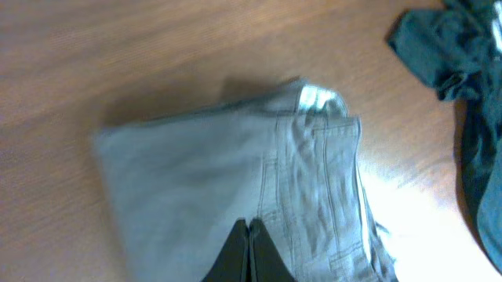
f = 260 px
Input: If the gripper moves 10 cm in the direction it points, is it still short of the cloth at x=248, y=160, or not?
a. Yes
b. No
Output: a
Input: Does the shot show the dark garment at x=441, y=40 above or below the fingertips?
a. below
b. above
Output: b
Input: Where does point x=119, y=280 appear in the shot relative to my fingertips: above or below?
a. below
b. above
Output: a
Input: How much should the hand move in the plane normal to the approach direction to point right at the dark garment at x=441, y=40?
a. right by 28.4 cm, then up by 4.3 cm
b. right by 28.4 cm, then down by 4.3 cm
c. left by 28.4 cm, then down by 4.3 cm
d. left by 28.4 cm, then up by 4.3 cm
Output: a
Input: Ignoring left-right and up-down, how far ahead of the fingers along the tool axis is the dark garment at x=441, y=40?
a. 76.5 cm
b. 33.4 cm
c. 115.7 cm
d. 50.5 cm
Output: b
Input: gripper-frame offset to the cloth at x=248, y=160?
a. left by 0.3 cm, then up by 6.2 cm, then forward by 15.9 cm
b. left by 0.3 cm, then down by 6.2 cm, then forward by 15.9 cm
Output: b
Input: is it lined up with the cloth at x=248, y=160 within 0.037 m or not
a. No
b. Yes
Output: a
